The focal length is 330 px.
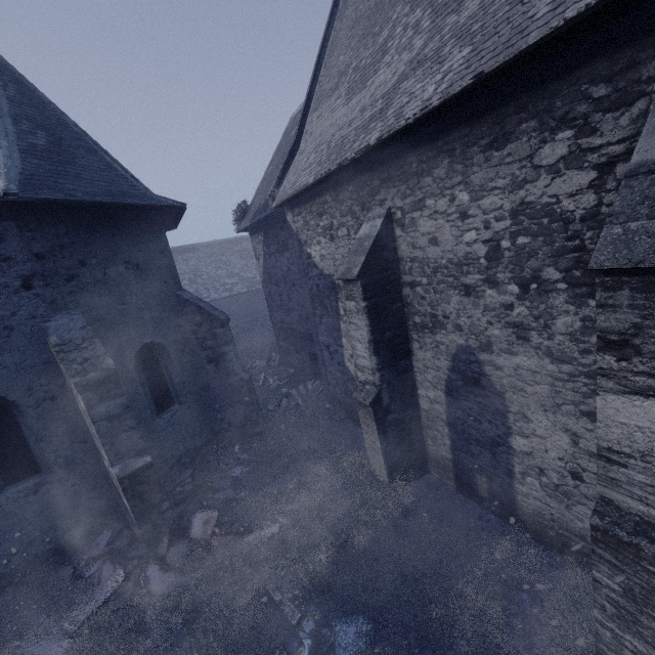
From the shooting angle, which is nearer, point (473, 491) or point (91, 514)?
point (473, 491)

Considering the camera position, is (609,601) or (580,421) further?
(580,421)

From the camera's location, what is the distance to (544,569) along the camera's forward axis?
4664mm

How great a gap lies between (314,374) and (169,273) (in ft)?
23.9

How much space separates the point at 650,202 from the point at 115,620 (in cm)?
869

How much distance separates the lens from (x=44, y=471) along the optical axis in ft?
21.7

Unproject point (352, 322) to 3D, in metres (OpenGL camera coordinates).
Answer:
(0.50, 0.09, -6.59)

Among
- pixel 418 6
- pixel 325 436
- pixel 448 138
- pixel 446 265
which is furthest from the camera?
pixel 325 436

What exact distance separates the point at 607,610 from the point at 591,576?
1607mm

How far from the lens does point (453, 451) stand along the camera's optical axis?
6590mm

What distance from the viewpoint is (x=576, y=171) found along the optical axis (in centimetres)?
356

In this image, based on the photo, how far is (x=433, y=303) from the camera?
5.91 meters

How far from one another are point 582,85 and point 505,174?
41.8 inches

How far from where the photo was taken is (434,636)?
4242mm

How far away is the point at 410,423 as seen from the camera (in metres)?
7.10

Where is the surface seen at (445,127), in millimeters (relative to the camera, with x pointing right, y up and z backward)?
(1707, 2890, -4730)

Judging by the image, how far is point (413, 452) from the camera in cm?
724

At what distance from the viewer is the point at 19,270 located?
5957 millimetres

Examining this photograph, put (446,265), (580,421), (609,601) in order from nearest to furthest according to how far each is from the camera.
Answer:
(609,601)
(580,421)
(446,265)

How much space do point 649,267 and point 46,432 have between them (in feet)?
30.0

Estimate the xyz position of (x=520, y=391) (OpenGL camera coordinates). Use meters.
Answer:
(2.90, -0.96, -4.92)

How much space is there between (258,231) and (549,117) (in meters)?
12.2

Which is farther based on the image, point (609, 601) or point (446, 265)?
point (446, 265)
